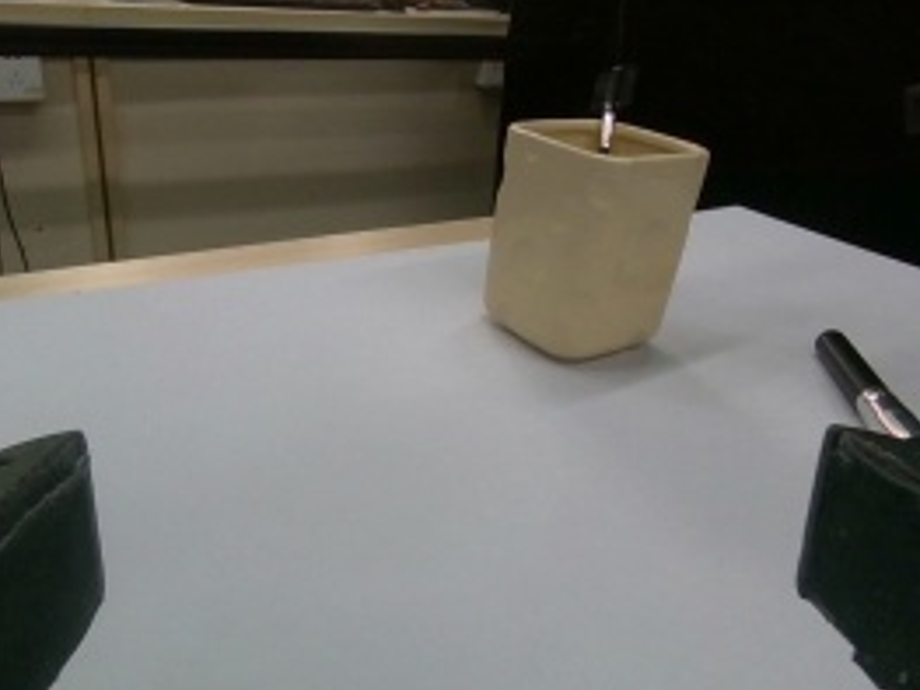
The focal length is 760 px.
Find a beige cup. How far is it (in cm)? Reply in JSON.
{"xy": [592, 215], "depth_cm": 35.9}
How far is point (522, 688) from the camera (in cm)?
22.2
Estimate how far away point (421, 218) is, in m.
1.896
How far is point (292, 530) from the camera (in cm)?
27.5
